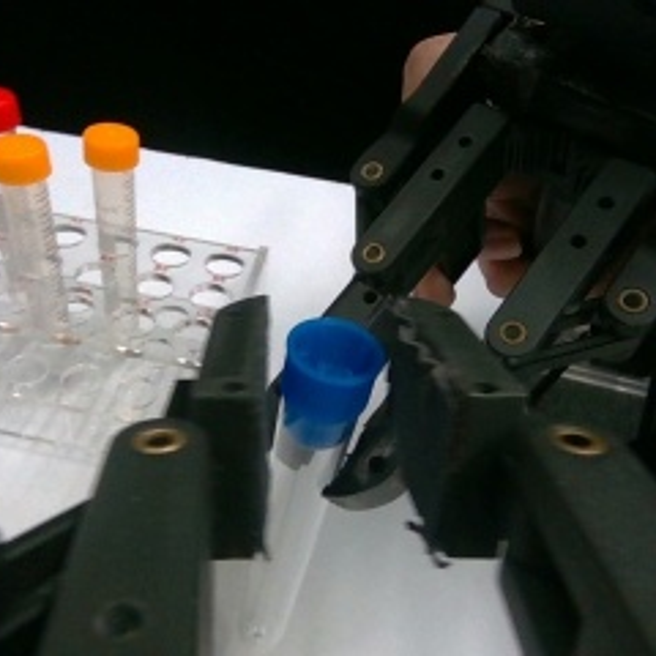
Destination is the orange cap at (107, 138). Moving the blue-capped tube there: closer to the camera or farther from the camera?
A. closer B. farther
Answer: B.
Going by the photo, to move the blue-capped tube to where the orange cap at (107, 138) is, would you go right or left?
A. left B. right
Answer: A.
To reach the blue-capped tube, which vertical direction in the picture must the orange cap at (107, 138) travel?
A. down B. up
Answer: A.
